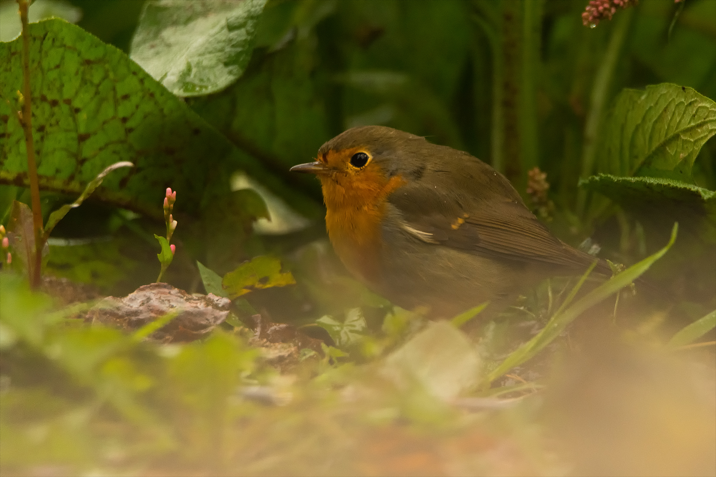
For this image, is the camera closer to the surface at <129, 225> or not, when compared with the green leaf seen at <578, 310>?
Nope.

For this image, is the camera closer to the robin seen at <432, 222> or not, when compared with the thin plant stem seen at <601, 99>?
Yep.

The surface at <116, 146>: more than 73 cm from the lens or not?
Nope.

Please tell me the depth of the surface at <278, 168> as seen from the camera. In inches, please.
About 20.0 in.

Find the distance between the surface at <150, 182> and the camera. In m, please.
About 0.452 m.

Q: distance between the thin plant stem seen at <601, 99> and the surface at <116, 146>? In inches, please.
About 8.8 in.

